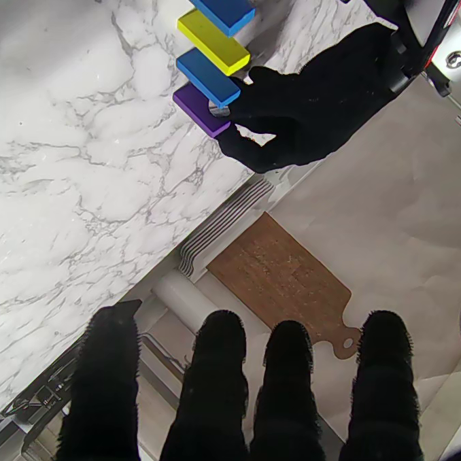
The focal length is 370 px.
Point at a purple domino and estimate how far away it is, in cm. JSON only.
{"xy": [199, 109], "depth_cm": 27.4}
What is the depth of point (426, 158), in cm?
81.7
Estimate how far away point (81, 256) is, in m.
0.365
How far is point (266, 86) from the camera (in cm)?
25.9
